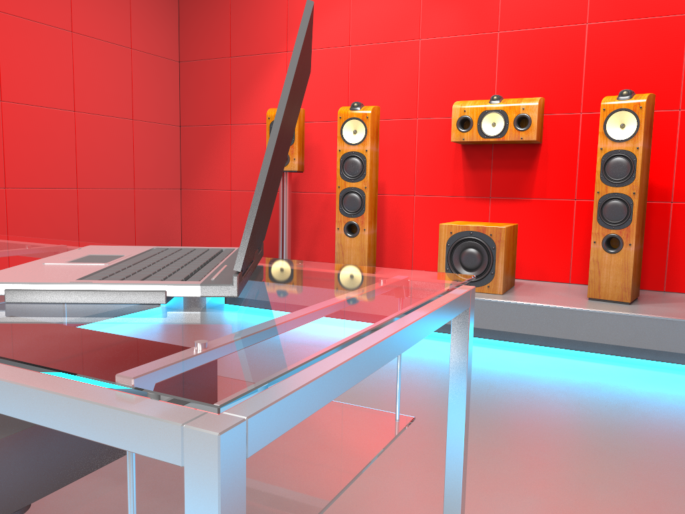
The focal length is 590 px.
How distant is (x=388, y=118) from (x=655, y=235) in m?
1.77

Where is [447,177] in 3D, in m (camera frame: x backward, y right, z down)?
(-3.82, 0.68, -0.51)

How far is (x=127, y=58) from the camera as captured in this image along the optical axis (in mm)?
4229

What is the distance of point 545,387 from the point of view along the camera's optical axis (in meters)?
2.43

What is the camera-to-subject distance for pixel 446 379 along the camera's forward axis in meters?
2.52

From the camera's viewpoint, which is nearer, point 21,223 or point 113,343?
point 113,343

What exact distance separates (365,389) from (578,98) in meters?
2.20

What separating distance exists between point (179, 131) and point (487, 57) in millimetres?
2472

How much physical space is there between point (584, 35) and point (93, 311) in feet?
11.6

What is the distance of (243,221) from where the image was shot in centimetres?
457

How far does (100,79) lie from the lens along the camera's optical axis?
4.03 meters

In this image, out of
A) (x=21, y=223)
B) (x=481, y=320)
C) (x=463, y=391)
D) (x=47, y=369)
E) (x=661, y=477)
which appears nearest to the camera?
(x=47, y=369)

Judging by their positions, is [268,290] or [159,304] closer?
[159,304]

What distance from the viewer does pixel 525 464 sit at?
175cm

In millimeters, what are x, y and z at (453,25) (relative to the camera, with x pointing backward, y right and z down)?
(-3711, 697, -1446)

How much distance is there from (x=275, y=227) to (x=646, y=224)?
247 cm

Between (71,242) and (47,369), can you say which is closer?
(47,369)

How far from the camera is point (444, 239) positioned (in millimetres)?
3240

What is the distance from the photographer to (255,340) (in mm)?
442

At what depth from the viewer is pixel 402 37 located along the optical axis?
3.87 m

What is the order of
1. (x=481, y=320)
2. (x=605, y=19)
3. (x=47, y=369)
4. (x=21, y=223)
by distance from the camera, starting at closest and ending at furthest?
(x=47, y=369), (x=481, y=320), (x=605, y=19), (x=21, y=223)

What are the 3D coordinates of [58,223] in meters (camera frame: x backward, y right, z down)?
(-3.82, -1.83, -0.21)

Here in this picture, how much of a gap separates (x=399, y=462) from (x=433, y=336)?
1.54 meters
